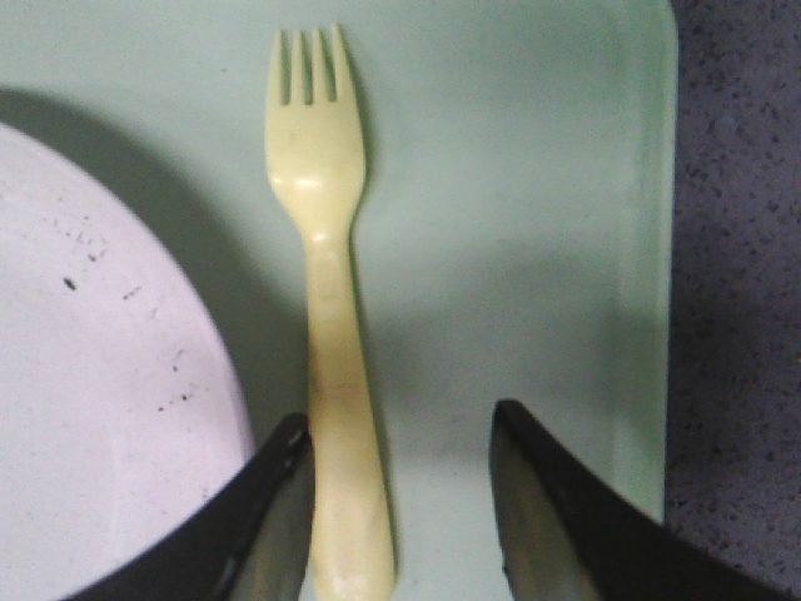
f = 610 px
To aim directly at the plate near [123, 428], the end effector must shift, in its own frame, down.
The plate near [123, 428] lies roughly 87 millimeters from the fingertips.
